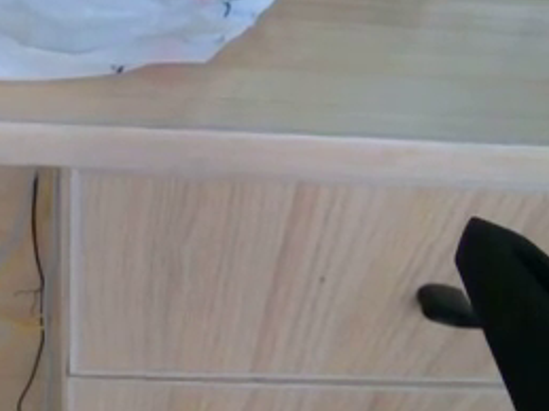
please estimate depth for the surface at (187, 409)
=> I'd say 36.2 cm.
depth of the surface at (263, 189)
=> 27.5 cm, roughly.
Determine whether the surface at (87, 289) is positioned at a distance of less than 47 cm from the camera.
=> yes
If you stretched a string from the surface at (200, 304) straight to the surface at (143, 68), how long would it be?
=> 10.5 cm
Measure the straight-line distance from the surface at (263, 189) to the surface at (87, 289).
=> Looks like 9.0 cm.
